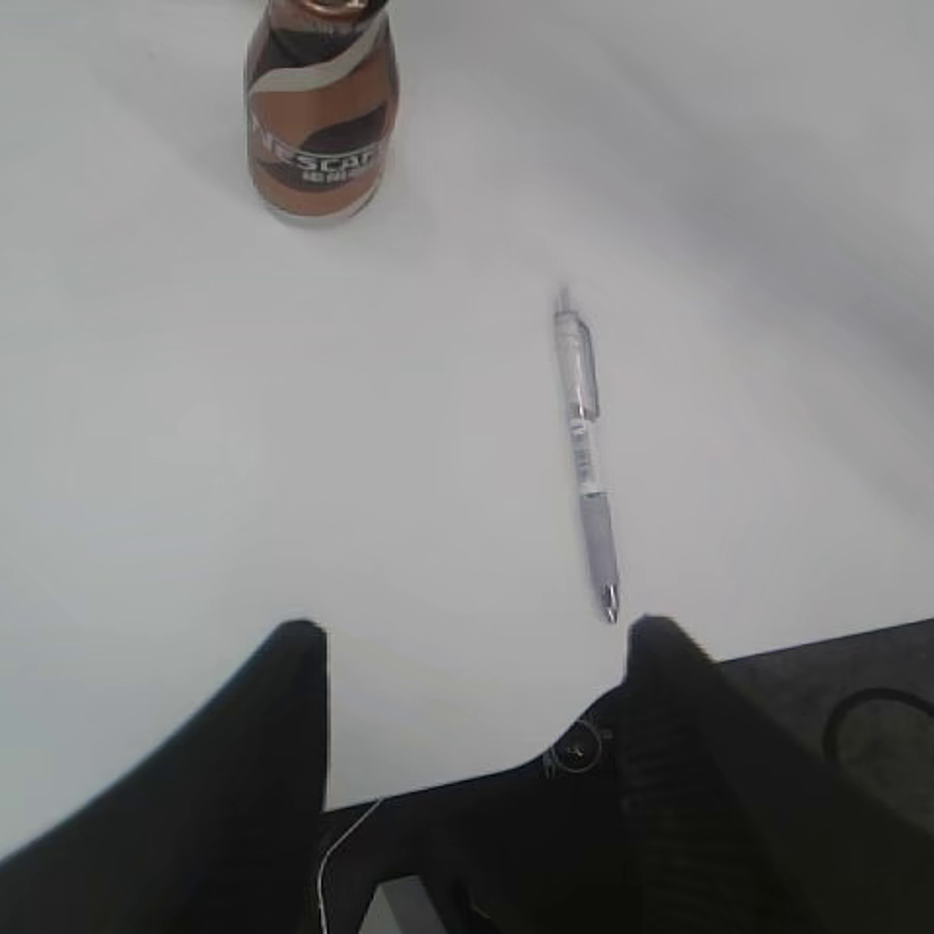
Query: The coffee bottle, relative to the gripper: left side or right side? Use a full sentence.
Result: In this image, the coffee bottle sits on the gripper's left.
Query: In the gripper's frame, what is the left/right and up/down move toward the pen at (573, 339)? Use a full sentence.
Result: In the tool frame, pointing the fingers straight at the pen at (573, 339) calls for a shift of 46 mm to the right and 40 mm down.
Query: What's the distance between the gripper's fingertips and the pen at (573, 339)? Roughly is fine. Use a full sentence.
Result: From the end effector fingertips to the pen it is 317 mm.
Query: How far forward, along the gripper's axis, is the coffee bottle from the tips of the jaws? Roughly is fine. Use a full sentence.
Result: Ignoring sideways offset, the coffee bottle is ahead of the fingertips along the tool axis by 239 mm.
